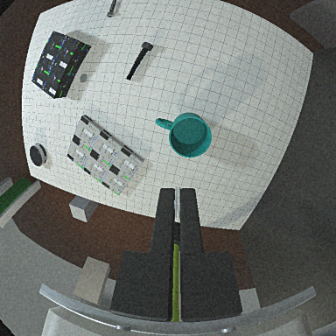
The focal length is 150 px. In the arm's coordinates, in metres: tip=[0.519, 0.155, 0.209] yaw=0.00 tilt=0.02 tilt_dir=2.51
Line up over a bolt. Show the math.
Bolt: at (140, 58)
Spot straight below the gripper: (181, 128)
Error right in the picture ≈ -0.095 m
Error up in the picture ≈ 0.173 m
Picture right, in the arm's axes = (cos(yaw), sin(yaw)) = (cos(0.00), sin(0.00)) = (1.000, 0.000)
Picture up, in the arm's axes = (-sin(yaw), cos(yaw)) = (0.000, 1.000)
Move = error right × picture right + error up × picture up = -0.095 × (1.000, 0.000) + 0.173 × (0.000, 1.000) = (-0.095, 0.173) m
Goal = tip + move = (0.519, 0.155) + (-0.095, 0.173) = (0.424, 0.328) m
Distance to move = √((-0.095)² + 0.173²) = 0.197 m
Lined up already (within 0.02 m)? 0.197 ≥ 0.02, so no
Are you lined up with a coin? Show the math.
Coin: at (83, 78)
Spot straight below the gripper: (181, 128)
Error right in the picture ≈ -0.265 m
Error up in the picture ≈ 0.153 m
Picture right, in the arm's axes = (cos(yaw), sin(yaw)) = (cos(0.00), sin(0.00)) = (1.000, 0.000)
Picture up, in the arm's axes = (-sin(yaw), cos(yaw)) = (0.000, 1.000)
Move = error right × picture right + error up × picture up = -0.265 × (1.000, 0.000) + 0.153 × (0.000, 1.000) = (-0.265, 0.153) m
Goal = tip + move = (0.519, 0.155) + (-0.265, 0.153) = (0.254, 0.308) m
Distance to move = √((-0.265)² + 0.153²) = 0.306 m
Lined up (within 0.02 m)? 0.306 ≥ 0.02, so no
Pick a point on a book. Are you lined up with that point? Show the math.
Book: at (102, 155)
Spot straight below the gripper: (181, 128)
Error right in the picture ≈ -0.216 m
Error up in the picture ≈ -0.067 m
Picture right, in the arm's axes = (cos(yaw), sin(yaw)) = (cos(0.00), sin(0.00)) = (1.000, 0.000)
Picture up, in the arm's axes = (-sin(yaw), cos(yaw)) = (0.000, 1.000)
Move = error right × picture right + error up × picture up = -0.216 × (1.000, 0.000) + (-0.067) × (0.000, 1.000) = (-0.216, -0.067) m
Goal = tip + move = (0.519, 0.155) + (-0.216, -0.067) = (0.303, 0.088) m
Distance to move = √((-0.216)² + (-0.067)²) = 0.226 m
Lined up (within 0.02 m)? 0.226 ≥ 0.02, so no
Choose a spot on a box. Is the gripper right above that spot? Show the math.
Box: at (61, 66)
Spot straight below the gripper: (181, 128)
Error right in the picture ≈ -0.301 m
Error up in the picture ≈ 0.195 m
Picture right, in the arm's axes = (cos(yaw), sin(yaw)) = (cos(0.00), sin(0.00)) = (1.000, 0.000)
Picture up, in the arm's axes = (-sin(yaw), cos(yaw)) = (0.000, 1.000)
Move = error right × picture right + error up × picture up = -0.301 × (1.000, 0.000) + 0.195 × (0.000, 1.000) = (-0.301, 0.195) m
Goal = tip + move = (0.519, 0.155) + (-0.301, 0.195) = (0.218, 0.350) m
Distance to move = √((-0.301)² + 0.195²) = 0.359 m
Lined up (within 0.02 m)? 0.359 ≥ 0.02, so no
